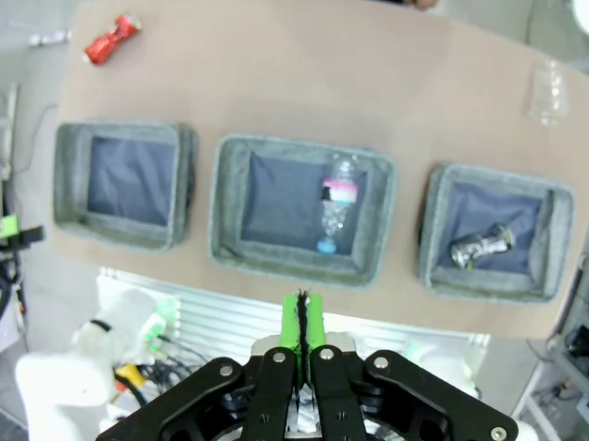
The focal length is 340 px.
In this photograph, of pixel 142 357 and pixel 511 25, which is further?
pixel 511 25

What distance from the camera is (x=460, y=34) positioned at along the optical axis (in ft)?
1.708

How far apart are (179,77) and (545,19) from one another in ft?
5.980

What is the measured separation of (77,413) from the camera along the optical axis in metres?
2.011

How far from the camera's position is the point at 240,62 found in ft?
1.879

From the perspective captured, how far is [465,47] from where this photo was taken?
52.5 centimetres

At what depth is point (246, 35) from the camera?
0.562 metres

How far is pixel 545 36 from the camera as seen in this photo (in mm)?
1231

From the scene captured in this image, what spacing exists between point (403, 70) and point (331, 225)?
0.305 m

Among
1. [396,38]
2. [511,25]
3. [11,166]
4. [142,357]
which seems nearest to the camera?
[396,38]

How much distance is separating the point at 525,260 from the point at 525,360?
1.485 metres

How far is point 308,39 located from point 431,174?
0.324 meters

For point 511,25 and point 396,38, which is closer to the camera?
point 396,38

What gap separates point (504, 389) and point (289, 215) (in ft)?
6.162

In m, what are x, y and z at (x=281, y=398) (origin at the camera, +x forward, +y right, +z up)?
(0.094, -0.004, -0.053)

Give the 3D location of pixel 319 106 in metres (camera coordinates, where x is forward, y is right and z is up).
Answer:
(0.575, 0.044, 0.199)

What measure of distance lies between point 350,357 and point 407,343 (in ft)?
2.544

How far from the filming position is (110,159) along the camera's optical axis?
2.039 ft

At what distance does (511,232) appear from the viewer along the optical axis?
0.542 metres

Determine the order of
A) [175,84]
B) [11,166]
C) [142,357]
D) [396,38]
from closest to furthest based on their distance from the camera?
[396,38], [175,84], [142,357], [11,166]

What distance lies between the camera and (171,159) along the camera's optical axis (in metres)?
0.610

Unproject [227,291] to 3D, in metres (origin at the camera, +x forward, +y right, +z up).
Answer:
(0.654, -0.131, -0.138)
